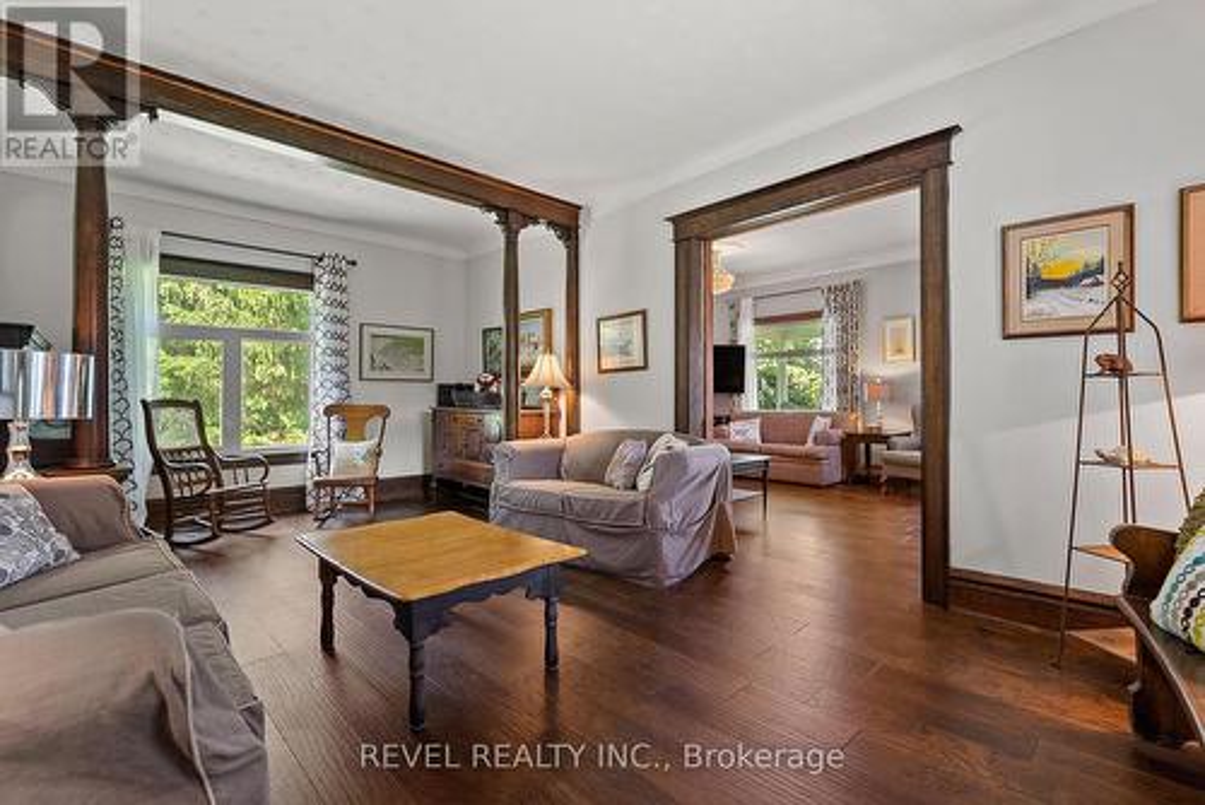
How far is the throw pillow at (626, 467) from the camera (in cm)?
362.5
